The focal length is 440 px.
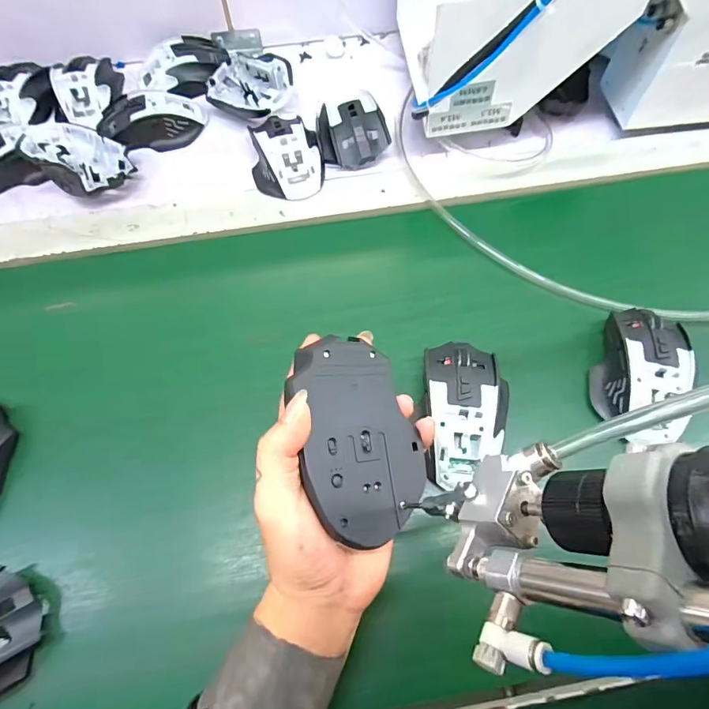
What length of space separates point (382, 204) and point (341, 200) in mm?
43

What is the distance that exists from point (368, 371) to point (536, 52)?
0.341 meters

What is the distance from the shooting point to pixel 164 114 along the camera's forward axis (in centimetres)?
47.6

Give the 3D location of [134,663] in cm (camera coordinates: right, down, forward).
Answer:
(-16.8, 23.6, 33.6)

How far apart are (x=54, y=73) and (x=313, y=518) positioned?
0.581 meters

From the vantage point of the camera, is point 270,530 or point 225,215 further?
point 225,215

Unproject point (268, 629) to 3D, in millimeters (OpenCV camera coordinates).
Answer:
(-44, 142, 227)

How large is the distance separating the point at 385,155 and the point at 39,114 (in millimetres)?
404

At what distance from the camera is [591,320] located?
0.375 meters

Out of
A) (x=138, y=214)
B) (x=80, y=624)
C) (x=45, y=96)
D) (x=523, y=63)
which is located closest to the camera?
(x=80, y=624)

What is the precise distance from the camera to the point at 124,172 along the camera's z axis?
0.445m

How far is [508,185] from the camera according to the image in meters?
0.472

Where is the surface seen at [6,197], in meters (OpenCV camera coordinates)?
(-0.368, -0.166, 0.466)

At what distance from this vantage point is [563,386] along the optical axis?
15.11 inches

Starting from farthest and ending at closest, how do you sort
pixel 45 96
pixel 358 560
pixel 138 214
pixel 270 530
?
1. pixel 45 96
2. pixel 138 214
3. pixel 358 560
4. pixel 270 530

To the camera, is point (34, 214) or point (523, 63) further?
point (34, 214)

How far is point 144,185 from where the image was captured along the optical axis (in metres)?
0.468

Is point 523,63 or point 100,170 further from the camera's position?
point 100,170

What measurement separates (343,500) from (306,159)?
1.166 feet

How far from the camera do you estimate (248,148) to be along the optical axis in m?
0.481

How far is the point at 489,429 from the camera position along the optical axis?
1.059 feet

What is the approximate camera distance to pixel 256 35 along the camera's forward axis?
0.555 m

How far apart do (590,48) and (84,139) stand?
1.665 feet
